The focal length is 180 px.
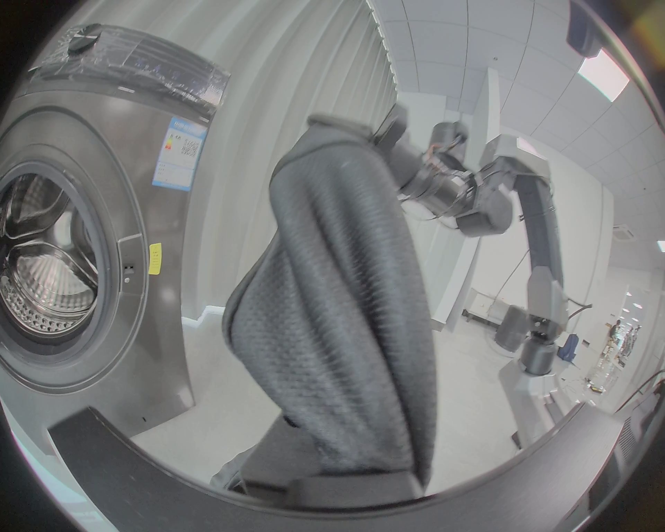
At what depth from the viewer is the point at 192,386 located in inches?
17.36

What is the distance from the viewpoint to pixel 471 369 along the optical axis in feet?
3.092

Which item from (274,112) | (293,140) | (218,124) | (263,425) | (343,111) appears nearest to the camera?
(263,425)

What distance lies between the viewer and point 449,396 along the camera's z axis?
27.10 inches

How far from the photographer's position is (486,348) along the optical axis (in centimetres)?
130.9

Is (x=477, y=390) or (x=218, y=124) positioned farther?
(x=477, y=390)

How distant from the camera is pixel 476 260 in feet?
4.357

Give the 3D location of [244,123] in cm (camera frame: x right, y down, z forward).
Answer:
(-40.8, -66.0, 64.4)

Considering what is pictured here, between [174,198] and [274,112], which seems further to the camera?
[274,112]

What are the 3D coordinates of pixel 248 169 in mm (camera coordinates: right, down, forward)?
(-406, -468, 764)

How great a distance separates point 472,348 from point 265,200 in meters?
1.986

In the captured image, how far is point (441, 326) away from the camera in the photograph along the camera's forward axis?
1487 millimetres

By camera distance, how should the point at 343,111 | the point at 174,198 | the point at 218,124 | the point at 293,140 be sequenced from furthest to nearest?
1. the point at 343,111
2. the point at 293,140
3. the point at 218,124
4. the point at 174,198

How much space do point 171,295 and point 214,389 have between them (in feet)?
1.406

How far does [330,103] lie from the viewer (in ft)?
3.221

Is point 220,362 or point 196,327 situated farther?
point 196,327

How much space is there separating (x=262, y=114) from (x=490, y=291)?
2.839m

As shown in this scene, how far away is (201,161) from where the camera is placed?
561mm

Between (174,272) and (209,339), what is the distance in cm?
58.7

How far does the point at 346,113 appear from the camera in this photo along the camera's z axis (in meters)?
1.178

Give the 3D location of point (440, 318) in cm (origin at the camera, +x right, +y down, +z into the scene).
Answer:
(101.1, 48.8, 149.6)

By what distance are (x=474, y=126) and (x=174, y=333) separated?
3.313 metres

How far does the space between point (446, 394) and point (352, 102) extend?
212.2 centimetres
